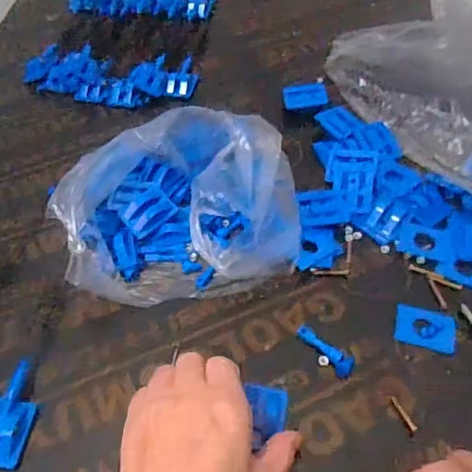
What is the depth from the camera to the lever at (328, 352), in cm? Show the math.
Edges: (300, 326), (350, 375)
Physical size across the line of sight ~ 5.1 cm
Size in pixels = sqrt((350 - 300)**2 + (375 - 326)**2) = 70 px
Focal length ~ 560 px
Distance = focal length * physical size / size in pixels = 560 * 5.1 / 70 = 40.8 cm
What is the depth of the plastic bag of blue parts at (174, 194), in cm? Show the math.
Edges: (48, 205), (298, 205)
Physical size across the line of sight ~ 21.4 cm
Size in pixels = 298 - 48 = 250 px
Distance = focal length * physical size / size in pixels = 560 * 21.4 / 250 = 47.9 cm
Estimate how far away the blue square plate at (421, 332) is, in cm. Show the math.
Edges: (395, 323), (456, 336)
Physical size across the line of sight ~ 4.7 cm
Size in pixels = sqrt((456 - 395)**2 + (336 - 323)**2) = 62 px
Distance = focal length * physical size / size in pixels = 560 * 4.7 / 62 = 42.5 cm
